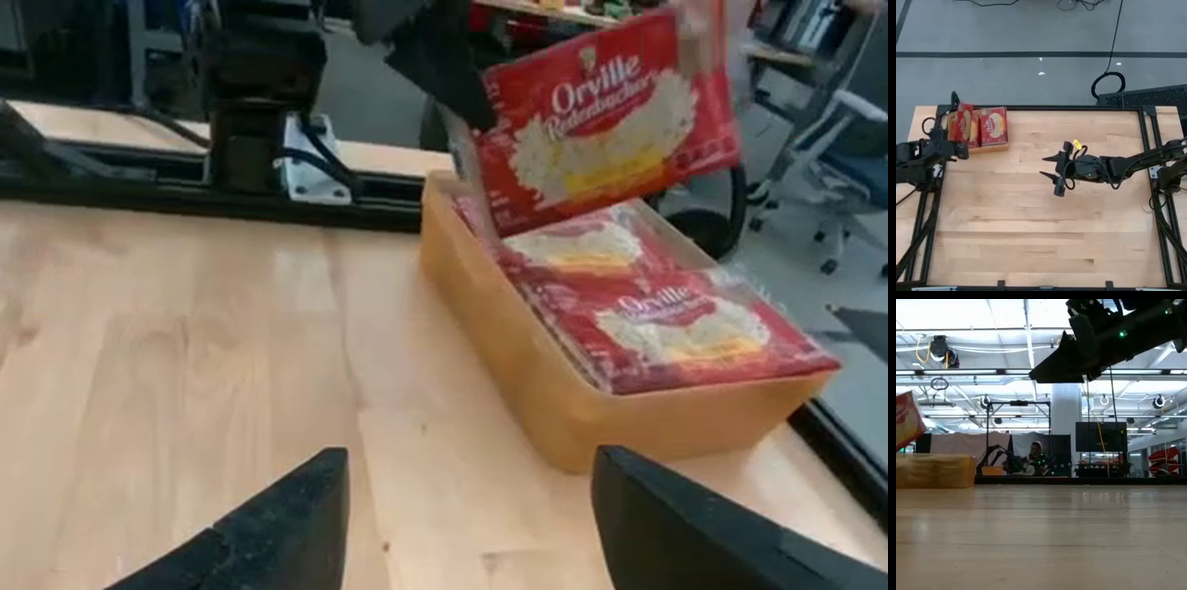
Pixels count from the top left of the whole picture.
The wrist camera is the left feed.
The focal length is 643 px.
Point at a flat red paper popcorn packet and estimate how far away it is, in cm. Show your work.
Position in the image: (604, 114)
Opposite edges: (469, 157), (726, 78)
Apparent size = √((726 - 469)² + (157 - 78)²) = 269 px
True size ≈ 14.4 cm
Depth = focal length · true size / apparent size = 643 · 14.4 / 269 = 34.4 cm
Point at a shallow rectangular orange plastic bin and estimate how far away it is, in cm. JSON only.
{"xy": [566, 405], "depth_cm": 32.9}
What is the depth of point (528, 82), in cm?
36.9
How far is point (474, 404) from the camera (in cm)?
38.4
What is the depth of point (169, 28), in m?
2.456
